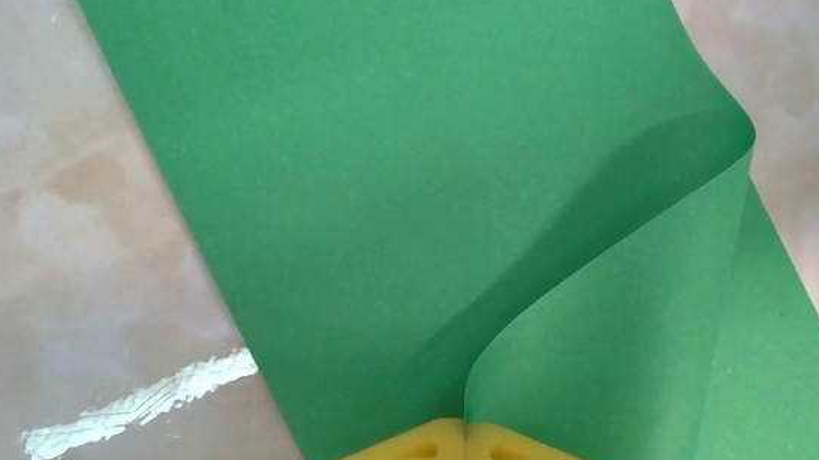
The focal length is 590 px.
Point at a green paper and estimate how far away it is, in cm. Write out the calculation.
Pixel: (448, 143)
Endpoints: (249, 346), (737, 106)
Span in pixels = sqrt((737 - 249)^2 + (346 - 106)^2) = 544 px
True span: about 9.8 cm
Distance from the camera = focal length * true span / span in pixels = 590 * 9.8 / 544 = 10.6 cm
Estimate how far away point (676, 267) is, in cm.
10.5
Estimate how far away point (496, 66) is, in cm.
10.3
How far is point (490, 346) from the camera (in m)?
0.097
